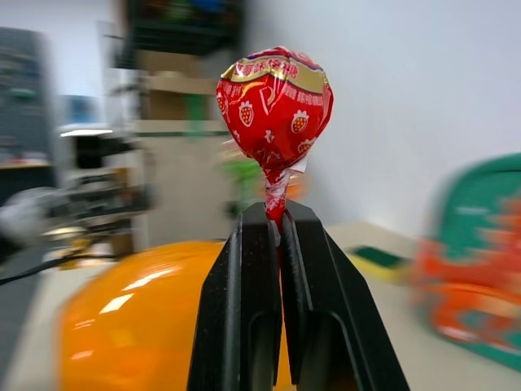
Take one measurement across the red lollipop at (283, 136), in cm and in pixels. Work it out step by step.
True span: about 2.6 cm
Edges: (244, 154), (330, 115)
Span in the image = sqrt((330 - 244)^2 + (154 - 115)^2) = 94 px
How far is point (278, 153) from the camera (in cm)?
8.4
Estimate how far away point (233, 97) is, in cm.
8.6
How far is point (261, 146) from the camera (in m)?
0.085
